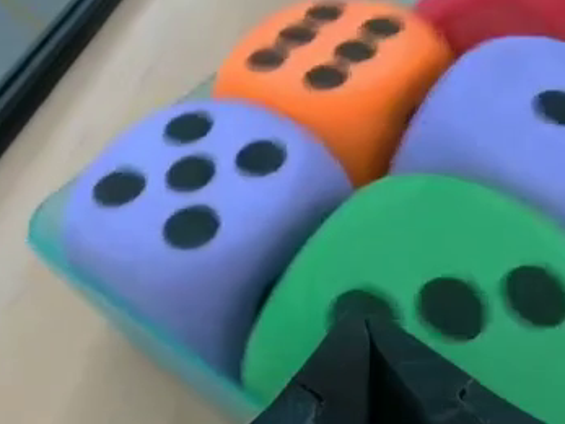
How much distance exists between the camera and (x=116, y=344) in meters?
0.228

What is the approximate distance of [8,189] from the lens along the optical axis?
1.001 feet

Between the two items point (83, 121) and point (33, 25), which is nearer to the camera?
point (83, 121)

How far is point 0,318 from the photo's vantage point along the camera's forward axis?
0.246 m

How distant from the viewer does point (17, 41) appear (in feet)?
7.171

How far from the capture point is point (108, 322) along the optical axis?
0.236m

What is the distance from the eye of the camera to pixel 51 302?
248mm

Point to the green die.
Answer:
(443, 294)

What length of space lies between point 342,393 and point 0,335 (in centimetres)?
21.8

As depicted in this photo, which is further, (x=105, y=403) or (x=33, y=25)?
(x=33, y=25)

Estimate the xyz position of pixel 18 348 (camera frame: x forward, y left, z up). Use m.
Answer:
(0.233, 0.115, -0.060)

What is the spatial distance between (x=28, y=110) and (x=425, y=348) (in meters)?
0.333

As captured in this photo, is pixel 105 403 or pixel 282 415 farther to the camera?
pixel 105 403

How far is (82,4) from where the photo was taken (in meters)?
0.417

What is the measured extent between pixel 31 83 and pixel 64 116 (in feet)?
0.102

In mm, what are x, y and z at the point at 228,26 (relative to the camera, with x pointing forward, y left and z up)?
(396, 39, 135)

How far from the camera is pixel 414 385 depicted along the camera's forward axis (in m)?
0.072
